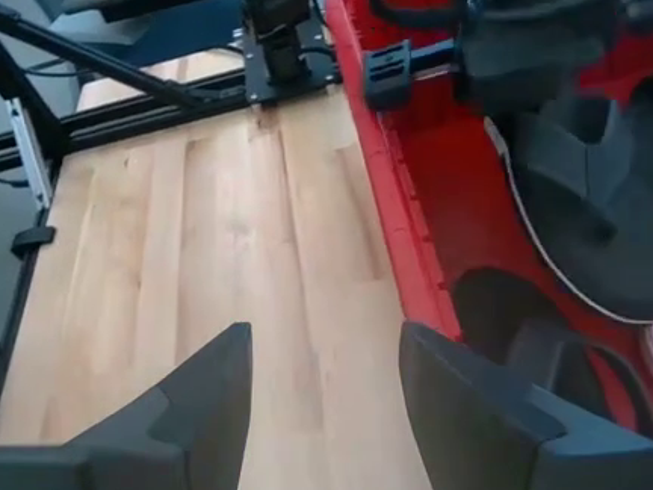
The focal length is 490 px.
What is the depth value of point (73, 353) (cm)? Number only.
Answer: 50.0
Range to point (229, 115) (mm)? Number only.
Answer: 703
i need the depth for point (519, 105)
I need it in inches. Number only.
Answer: 11.6
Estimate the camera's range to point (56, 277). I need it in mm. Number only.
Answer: 571
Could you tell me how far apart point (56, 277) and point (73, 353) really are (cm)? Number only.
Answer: 12.0
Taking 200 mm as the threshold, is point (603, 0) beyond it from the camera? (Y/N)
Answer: Y.
